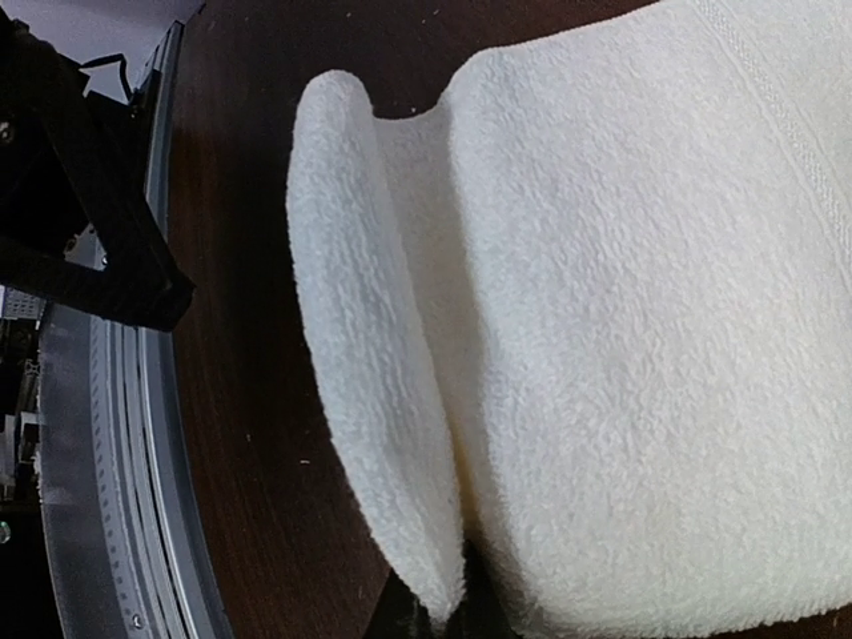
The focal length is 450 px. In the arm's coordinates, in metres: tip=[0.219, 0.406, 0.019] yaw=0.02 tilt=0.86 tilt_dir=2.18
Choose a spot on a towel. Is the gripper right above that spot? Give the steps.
Towel: pixel (573, 276)
Spot straight below the gripper: (448, 555)
Offset right in the picture ≈ 0.035 m
Offset up in the picture ≈ 0.059 m
Picture right, in the arm's axes = (cos(yaw), sin(yaw)) = (cos(0.02), sin(0.02)) = (1.000, 0.020)
Picture up, in the arm's axes = (-sin(yaw), cos(yaw)) = (-0.020, 1.000)
Move = offset right · picture right + offset up · picture up = 0.035 · (1.000, 0.020) + 0.059 · (-0.020, 1.000) = (0.034, 0.060) m
Target = tip + move = (0.219, 0.406) + (0.034, 0.060) = (0.253, 0.466) m
Length of the move = √(0.034² + 0.060²) = 0.069 m
Lined up (within 0.02 m)? 0.069 ≥ 0.02, so no
